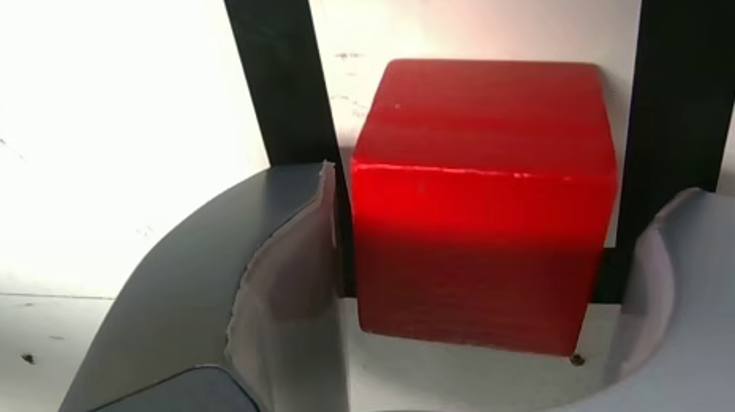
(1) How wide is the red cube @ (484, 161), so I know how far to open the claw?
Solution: Close to 0.040 metres.
